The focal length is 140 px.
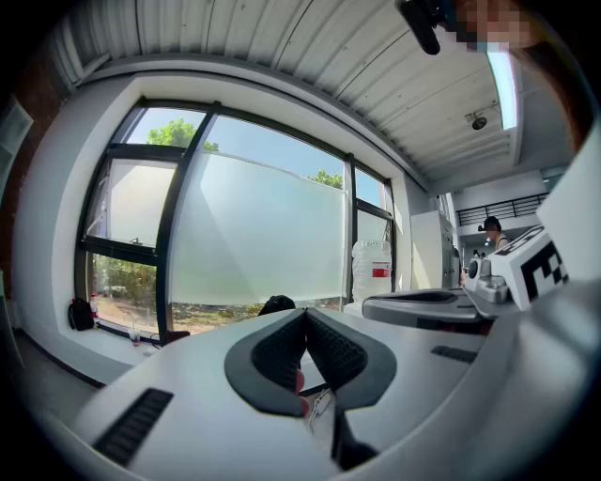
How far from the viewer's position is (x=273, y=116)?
1190 mm

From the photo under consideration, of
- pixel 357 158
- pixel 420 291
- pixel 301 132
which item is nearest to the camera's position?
pixel 420 291

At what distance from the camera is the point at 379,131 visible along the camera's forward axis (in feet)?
4.85

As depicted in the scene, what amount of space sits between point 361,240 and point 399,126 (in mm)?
1614

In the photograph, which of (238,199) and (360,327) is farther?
(238,199)

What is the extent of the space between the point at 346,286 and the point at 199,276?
4.500 feet

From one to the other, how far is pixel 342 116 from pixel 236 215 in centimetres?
148.5

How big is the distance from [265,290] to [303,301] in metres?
0.39

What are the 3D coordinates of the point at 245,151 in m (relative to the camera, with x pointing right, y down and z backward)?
(-0.522, -0.799, -1.146)

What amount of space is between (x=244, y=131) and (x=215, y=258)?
1.22 m

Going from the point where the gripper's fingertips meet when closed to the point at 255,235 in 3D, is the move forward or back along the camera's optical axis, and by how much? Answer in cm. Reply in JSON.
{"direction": "forward", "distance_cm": 102.1}

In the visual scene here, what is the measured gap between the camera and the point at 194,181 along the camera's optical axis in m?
0.93

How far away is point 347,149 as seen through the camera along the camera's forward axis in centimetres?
160.9

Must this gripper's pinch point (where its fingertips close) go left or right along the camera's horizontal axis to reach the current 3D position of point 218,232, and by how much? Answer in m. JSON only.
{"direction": "left", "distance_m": 0.650}

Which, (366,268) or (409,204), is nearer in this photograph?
(366,268)

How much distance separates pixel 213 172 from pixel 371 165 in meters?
2.03

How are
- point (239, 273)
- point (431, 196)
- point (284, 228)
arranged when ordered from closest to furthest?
point (239, 273), point (284, 228), point (431, 196)

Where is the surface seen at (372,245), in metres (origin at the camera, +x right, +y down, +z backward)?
(0.472, 0.052, -0.894)

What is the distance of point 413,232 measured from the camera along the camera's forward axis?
168.5cm

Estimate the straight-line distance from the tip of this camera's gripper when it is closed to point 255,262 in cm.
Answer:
107.8

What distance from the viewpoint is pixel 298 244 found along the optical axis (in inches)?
51.05

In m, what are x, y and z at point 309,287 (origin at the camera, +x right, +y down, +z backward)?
(0.071, 0.478, -1.306)

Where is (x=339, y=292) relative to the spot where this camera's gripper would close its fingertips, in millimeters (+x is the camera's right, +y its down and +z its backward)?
(403, 548, -1361)

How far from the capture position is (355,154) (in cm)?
167.5

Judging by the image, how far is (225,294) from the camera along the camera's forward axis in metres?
0.97

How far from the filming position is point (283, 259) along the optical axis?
121.8cm

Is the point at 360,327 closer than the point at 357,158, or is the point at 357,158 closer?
the point at 360,327
